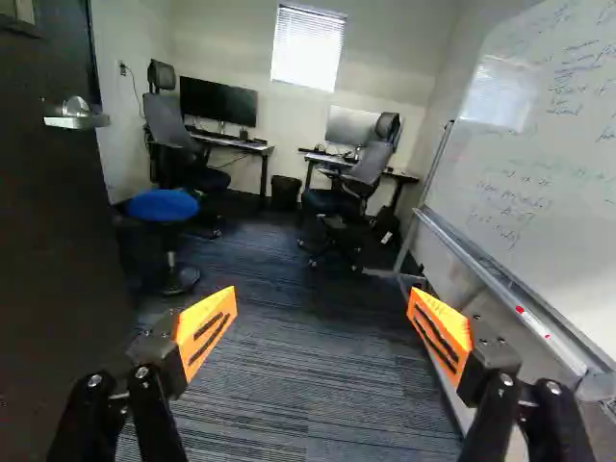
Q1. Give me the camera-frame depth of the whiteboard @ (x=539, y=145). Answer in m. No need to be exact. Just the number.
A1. 0.79

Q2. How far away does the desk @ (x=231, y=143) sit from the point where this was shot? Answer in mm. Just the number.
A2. 2348

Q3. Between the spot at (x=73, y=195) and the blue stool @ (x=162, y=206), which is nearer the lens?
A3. spot at (x=73, y=195)

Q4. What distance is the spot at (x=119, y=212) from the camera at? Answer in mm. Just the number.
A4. 2151

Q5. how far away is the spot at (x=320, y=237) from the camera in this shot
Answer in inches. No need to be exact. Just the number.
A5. 97

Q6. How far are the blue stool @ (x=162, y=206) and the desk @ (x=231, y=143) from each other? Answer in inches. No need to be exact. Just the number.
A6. 56

